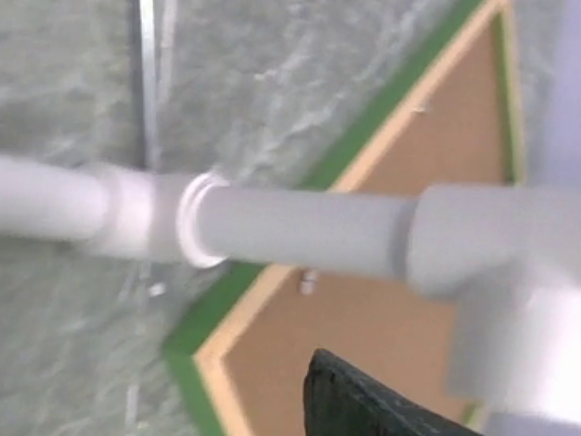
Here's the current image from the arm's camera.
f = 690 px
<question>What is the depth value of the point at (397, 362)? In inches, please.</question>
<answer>about 19.9 inches</answer>
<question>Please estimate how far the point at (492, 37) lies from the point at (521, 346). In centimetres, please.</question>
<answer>about 46.8 centimetres</answer>
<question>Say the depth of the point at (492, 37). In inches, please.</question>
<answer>about 23.6 inches</answer>
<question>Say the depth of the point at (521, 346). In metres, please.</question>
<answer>about 0.177 metres</answer>
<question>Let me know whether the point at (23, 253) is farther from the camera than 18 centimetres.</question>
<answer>yes</answer>
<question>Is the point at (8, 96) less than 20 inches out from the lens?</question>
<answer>yes</answer>
